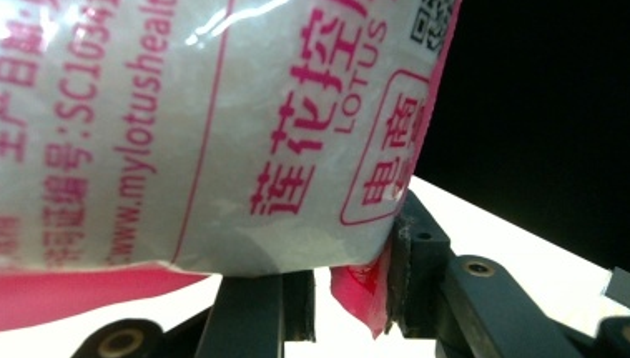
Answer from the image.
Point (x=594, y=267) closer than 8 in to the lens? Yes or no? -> no
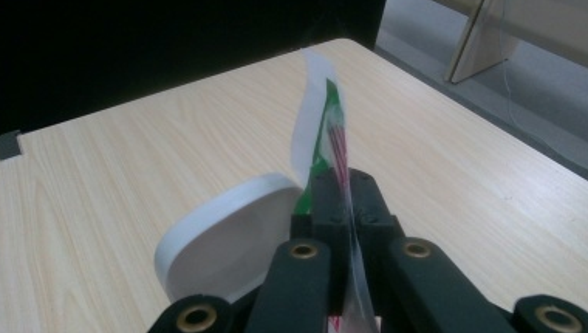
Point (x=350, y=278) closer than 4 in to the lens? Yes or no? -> yes
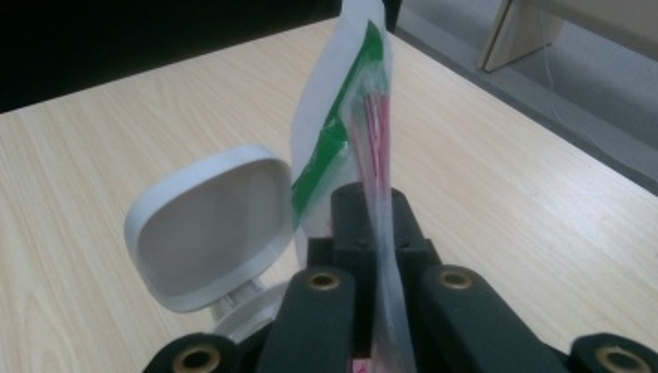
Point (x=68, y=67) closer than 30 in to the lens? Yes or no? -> yes
